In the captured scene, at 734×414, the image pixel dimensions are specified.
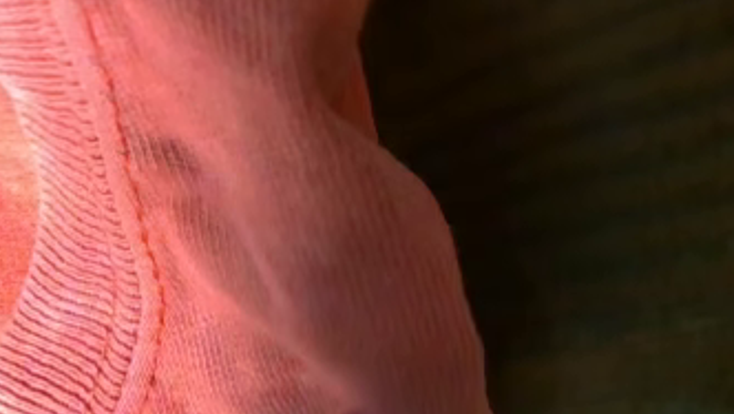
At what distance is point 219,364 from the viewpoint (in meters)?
0.098

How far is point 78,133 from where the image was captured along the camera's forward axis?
9.9cm

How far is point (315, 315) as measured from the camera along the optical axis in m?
0.086

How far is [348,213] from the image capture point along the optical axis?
8.3 centimetres

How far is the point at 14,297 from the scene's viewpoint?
0.377 feet

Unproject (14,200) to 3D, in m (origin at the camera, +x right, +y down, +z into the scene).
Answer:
(-0.056, -0.001, 0.112)

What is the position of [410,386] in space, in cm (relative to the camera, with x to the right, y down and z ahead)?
(0.5, 2.1, 8.5)

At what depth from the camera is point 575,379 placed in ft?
0.269

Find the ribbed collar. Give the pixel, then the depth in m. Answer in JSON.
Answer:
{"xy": [78, 297], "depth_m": 0.105}

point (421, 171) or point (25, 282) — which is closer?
point (421, 171)

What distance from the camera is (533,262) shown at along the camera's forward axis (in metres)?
0.081

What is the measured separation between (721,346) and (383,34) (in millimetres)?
50

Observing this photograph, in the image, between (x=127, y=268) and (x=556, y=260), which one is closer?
(x=556, y=260)

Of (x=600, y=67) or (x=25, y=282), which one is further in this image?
(x=25, y=282)

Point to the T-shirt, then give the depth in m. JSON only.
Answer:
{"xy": [208, 187], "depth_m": 0.093}

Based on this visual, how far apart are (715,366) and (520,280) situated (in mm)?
22

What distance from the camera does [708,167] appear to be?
0.070 meters

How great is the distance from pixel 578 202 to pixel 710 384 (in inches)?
0.92
